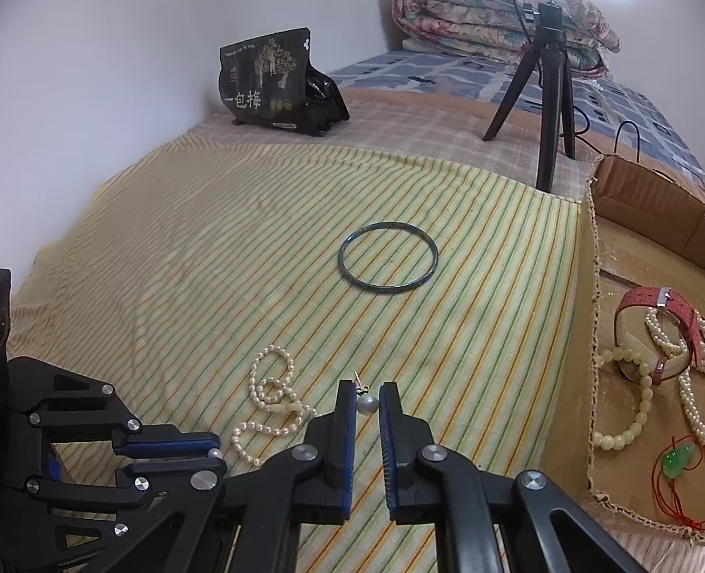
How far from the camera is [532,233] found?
0.735 ft

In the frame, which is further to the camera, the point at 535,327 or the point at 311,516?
the point at 535,327

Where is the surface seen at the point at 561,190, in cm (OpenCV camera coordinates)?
(21.0, -10.0, 26.8)

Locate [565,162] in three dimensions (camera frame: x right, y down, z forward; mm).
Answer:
(252, -153, 306)

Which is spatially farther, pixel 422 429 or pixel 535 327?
pixel 535 327

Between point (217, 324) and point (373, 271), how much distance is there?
113mm

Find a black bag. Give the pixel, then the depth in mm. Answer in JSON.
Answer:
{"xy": [269, 83], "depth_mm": 381}

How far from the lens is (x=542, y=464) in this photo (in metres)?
0.117

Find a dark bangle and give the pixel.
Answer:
(388, 264)

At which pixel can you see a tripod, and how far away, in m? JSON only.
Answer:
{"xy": [551, 96], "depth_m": 0.224}

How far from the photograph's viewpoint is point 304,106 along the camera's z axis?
363mm

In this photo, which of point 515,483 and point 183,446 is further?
point 183,446

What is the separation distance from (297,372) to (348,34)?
1.004m

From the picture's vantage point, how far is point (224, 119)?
0.522 meters

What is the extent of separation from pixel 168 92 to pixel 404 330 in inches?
23.42

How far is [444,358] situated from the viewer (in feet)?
0.558

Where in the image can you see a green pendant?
(677, 459)

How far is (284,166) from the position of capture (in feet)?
1.100

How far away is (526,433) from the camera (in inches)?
5.28

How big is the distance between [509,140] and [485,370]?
31.8 centimetres

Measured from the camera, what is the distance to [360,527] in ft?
0.390

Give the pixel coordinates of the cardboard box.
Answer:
(589, 280)

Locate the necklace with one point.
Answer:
(277, 406)
